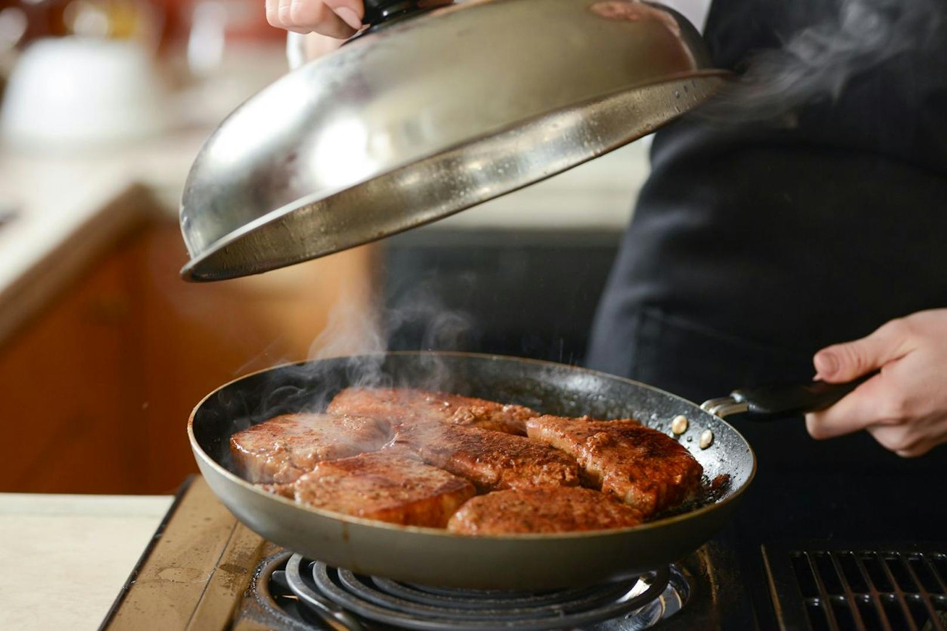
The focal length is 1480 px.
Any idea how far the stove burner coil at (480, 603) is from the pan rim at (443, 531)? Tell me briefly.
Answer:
I get 4.9 cm.
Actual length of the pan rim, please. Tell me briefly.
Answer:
Roughly 27.8 cm at its longest.
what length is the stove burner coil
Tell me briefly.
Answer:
Maybe 20.9 cm.
